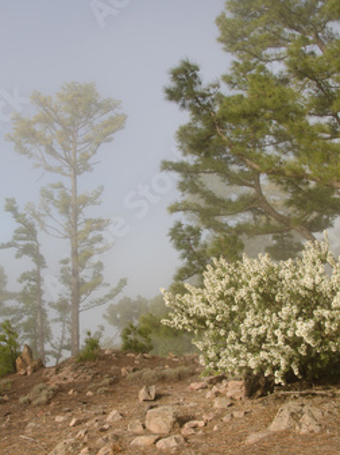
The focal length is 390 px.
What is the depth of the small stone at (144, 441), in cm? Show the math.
Edge pixels: (130, 441), (158, 439)
True size ~ 28.6 cm
Size in the image = sqrt((158 - 130)**2 + (441 - 439)**2) = 28 px
Distance from the camera = focal length * true size / size in the image = 390 * 28.6 / 28 = 398.4 cm
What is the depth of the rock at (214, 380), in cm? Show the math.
Edge pixels: (205, 382), (225, 377)
True size ~ 31.1 cm
Size in the image = sqrt((225 - 205)**2 + (382 - 377)**2) = 21 px
Distance from the camera = focal length * true size / size in the image = 390 * 31.1 / 21 = 577.6 cm
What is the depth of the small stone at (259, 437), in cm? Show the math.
Edge pixels: (245, 444), (269, 432)
True size ~ 26.1 cm
Size in the image = sqrt((269 - 245)**2 + (444 - 432)**2) = 27 px
Distance from the camera = focal length * true size / size in the image = 390 * 26.1 / 27 = 377.0 cm
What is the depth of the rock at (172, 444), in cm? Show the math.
Edge pixels: (156, 448), (184, 439)
True size ~ 29.3 cm
Size in the image = sqrt((184 - 156)**2 + (448 - 439)**2) = 29 px
Distance from the camera = focal length * true size / size in the image = 390 * 29.3 / 29 = 394.0 cm
